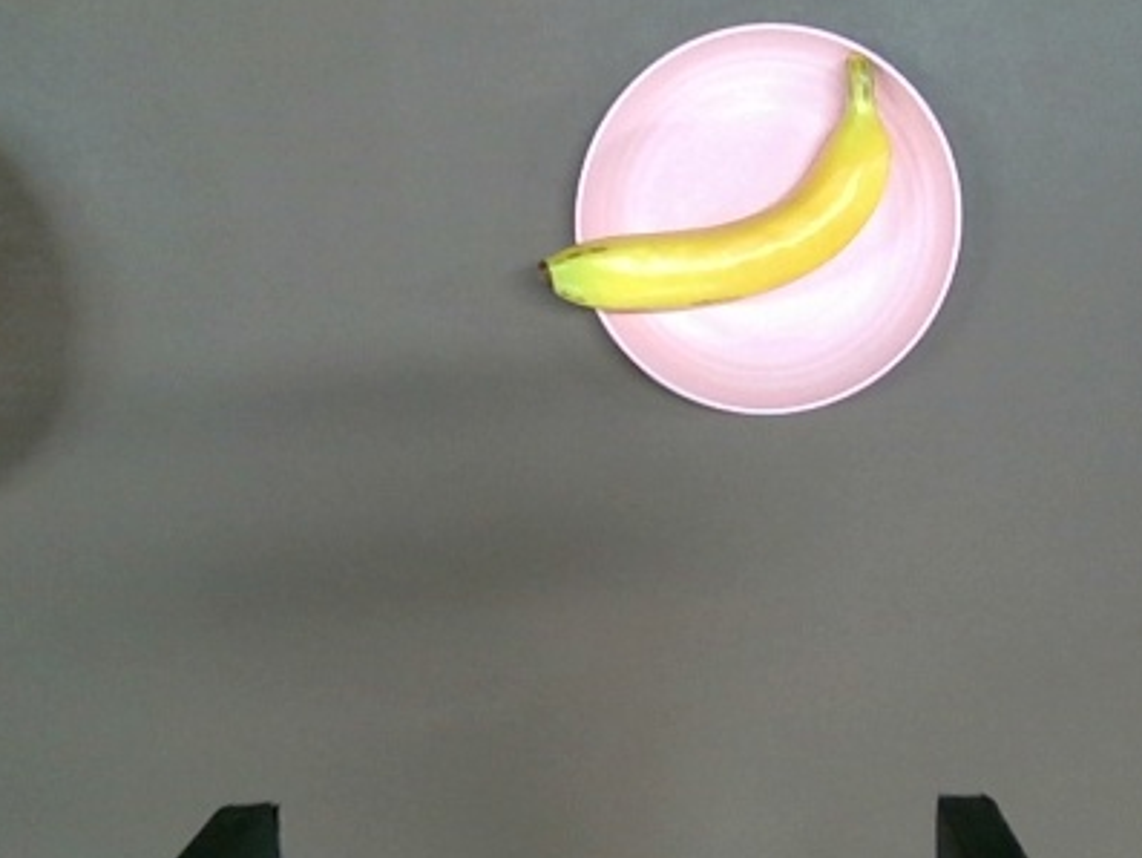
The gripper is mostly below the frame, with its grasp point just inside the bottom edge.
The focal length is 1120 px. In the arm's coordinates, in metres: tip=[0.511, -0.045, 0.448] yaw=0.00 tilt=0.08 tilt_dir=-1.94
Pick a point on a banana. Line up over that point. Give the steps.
Banana: pixel (734, 243)
Going straight down, the gripper lands at: (677, 370)
Offset right in the picture ~ 0.030 m
Offset up in the picture ~ 0.068 m
Picture right, in the arm's axes = (cos(yaw), sin(yaw)) = (cos(0.00), sin(0.00)) = (1.000, 0.000)
Picture up, in the arm's axes = (-sin(yaw), cos(yaw)) = (0.000, 1.000)
Move = offset right * picture right + offset up * picture up = 0.030 * (1.000, 0.000) + 0.068 * (0.000, 1.000) = (0.030, 0.068) m
Target = tip + move = (0.511, -0.045) + (0.030, 0.068) = (0.541, 0.023) m
Distance to move = sqrt(0.030**2 + 0.068**2) = 0.074 m
Already lined up (within 0.02 m)? 0.074 >= 0.02, so no
